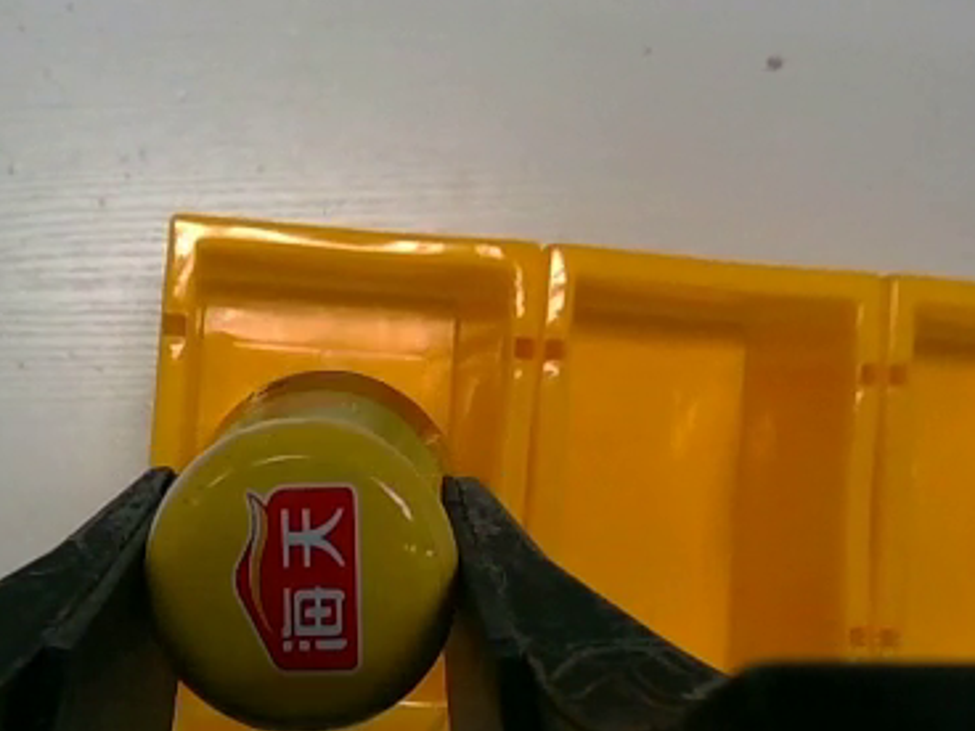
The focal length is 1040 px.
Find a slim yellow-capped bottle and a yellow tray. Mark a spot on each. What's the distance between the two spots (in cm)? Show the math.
Slim yellow-capped bottle: pixel (300, 562), depth ≈ 10.4 cm
Yellow tray: pixel (782, 462), depth ≈ 38.9 cm
Gap in the image plane ≈ 16.7 cm
Depth gap = 38.9 − 10.4 = 28.5 cm
Total distance = √(gap in the image plane² + depth gap²) = √(16.7² + 28.5²) = 33.0 cm
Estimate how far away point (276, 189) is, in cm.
40.4
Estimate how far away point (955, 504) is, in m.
0.43
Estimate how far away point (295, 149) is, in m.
0.41
